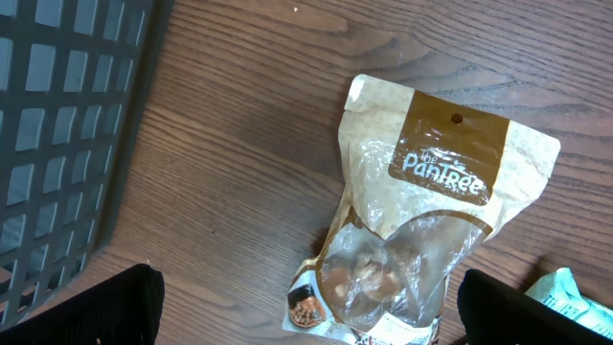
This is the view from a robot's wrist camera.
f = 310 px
Sideways distance, fingertips to the brown Pantree snack pouch near x=447, y=167? A rough figure will do. 10 centimetres right.
How deep is the brown Pantree snack pouch near x=447, y=167 relative to the fingertips, in the gripper's pointing direction? A rough figure will do. 12 centimetres.
